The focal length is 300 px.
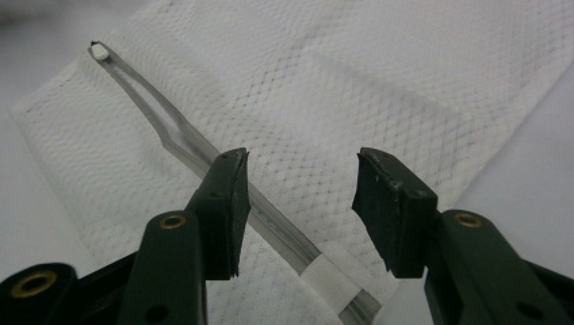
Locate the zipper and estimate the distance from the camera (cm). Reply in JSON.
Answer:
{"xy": [183, 144], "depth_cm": 18.9}

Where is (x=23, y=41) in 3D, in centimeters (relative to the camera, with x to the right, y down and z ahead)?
(-24.6, -11.3, 27.4)

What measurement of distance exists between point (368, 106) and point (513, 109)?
3.15 inches

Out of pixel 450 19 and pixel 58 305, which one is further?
pixel 450 19

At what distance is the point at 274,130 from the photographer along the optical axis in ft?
0.604

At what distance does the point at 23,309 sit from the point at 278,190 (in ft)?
0.398

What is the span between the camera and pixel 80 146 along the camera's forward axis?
0.205m

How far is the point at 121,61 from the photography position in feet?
0.783

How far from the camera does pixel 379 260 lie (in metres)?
0.140

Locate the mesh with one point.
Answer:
(379, 88)

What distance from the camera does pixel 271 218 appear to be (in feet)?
0.518

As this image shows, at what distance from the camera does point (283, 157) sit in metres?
0.172

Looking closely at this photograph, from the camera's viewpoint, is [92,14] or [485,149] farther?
[92,14]

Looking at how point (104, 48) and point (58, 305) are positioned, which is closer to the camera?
point (58, 305)

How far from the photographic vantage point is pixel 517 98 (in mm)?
169

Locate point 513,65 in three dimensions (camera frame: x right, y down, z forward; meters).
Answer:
(0.140, -0.060, 0.180)

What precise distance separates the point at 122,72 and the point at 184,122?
0.288 ft

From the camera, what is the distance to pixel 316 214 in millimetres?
155

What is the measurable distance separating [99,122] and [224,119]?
9.8 centimetres
